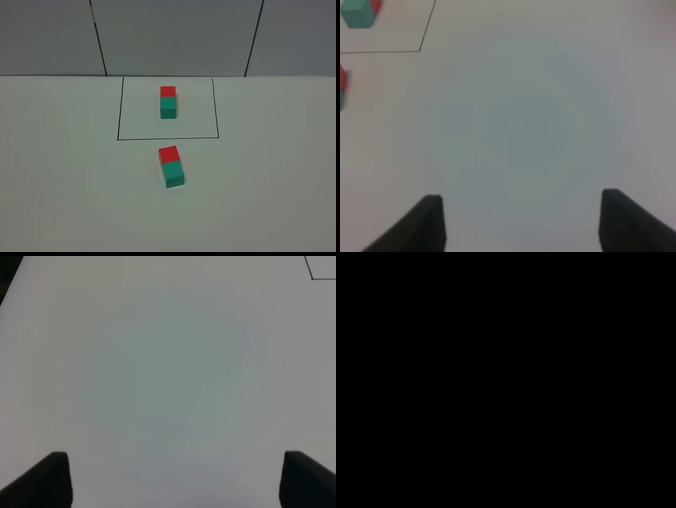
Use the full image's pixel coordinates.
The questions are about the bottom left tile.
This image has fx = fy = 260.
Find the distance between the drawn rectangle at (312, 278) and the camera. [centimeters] roughly 36.0 centimeters
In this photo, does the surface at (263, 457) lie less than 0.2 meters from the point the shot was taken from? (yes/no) no
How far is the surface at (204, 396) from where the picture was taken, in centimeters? roughly 28.7 centimeters
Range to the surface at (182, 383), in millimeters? roughly 297 millimeters
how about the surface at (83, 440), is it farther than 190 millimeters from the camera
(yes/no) yes
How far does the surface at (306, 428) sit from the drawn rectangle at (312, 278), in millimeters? roughly 218 millimeters
